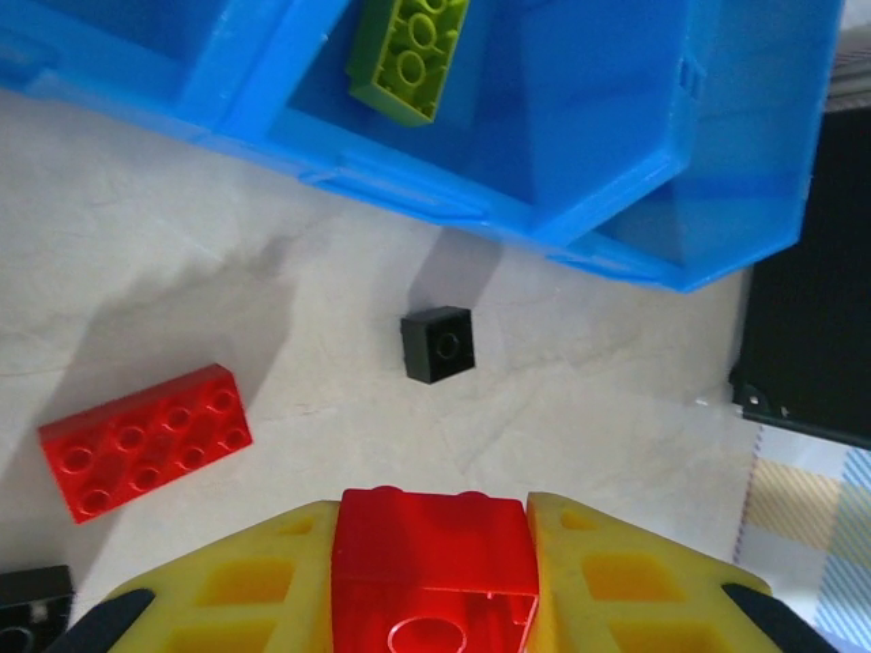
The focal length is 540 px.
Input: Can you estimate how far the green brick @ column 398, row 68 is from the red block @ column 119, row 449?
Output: Roughly 17.2 cm in a straight line.
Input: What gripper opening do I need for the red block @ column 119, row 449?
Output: About 3.4 cm.
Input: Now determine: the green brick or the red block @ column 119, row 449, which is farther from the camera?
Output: Probably the green brick.
